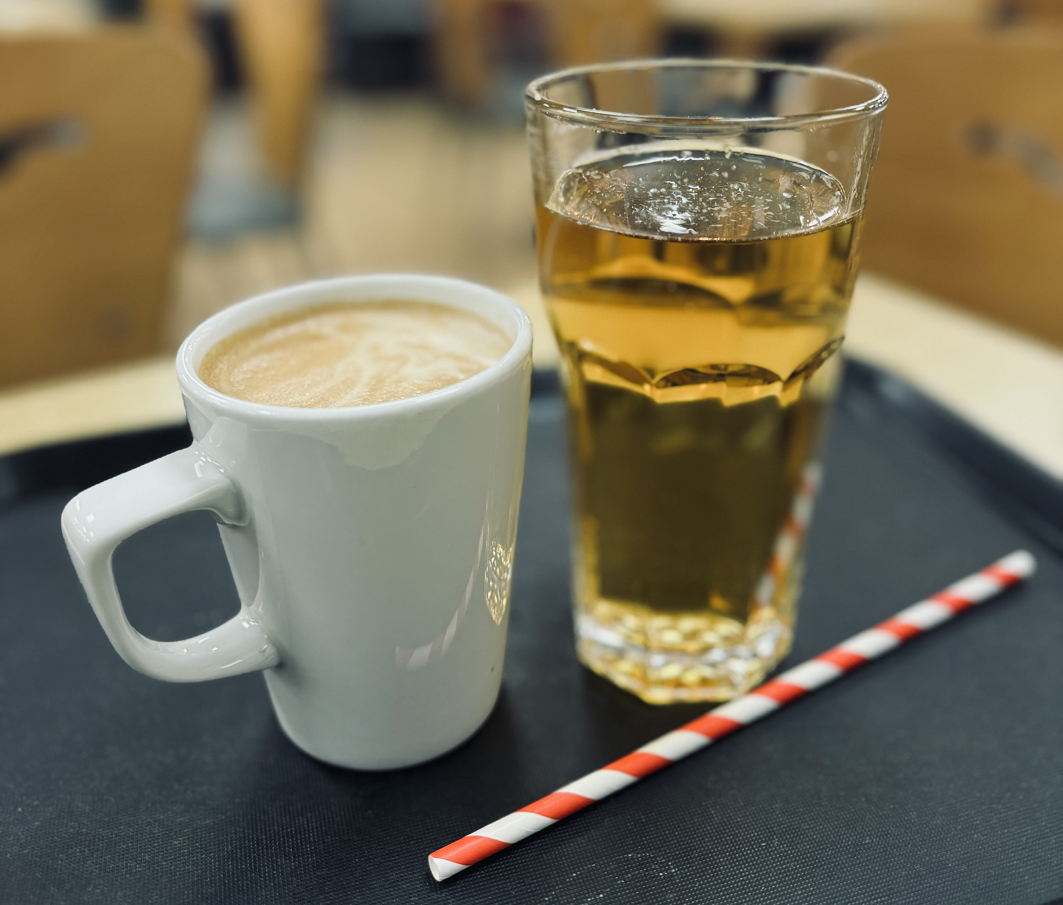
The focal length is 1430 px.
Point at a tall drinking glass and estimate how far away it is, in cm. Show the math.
Pixel: (696, 347)
Opposite edges: (681, 697), (707, 65)
Size in pixels = sqrt((707 - 681)^2 + (697 - 65)^2) = 633 px
Physical size ≈ 16.2 cm
Depth = focal length * physical size / size in pixels = 1430 * 16.2 / 633 = 36.6 cm
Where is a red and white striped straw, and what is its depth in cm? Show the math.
Pixel: (735, 716)
Opposite edges: (433, 869), (1032, 558)
Size in pixels = sqrt((1032 - 433)^2 + (869 - 558)^2) = 675 px
Physical size ≈ 17.0 cm
Depth = focal length * physical size / size in pixels = 1430 * 17.0 / 675 = 36.0 cm
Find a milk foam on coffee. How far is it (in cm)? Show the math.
Pixel: (352, 353)
Opposite edges: (199, 370), (509, 340)
Size in pixels = sqrt((509 - 199)^2 + (370 - 340)^2) = 311 px
Physical size ≈ 7.7 cm
Depth = focal length * physical size / size in pixels = 1430 * 7.7 / 311 = 35.4 cm
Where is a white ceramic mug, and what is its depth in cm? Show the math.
Pixel: (339, 539)
Opposite edges: (288, 735), (416, 280)
Size in pixels = sqrt((416 - 288)^2 + (735 - 280)^2) = 473 px
Physical size ≈ 10.7 cm
Depth = focal length * physical size / size in pixels = 1430 * 10.7 / 473 = 32.3 cm
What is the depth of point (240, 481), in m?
0.316
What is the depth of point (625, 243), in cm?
35.0
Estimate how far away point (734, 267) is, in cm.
34.6
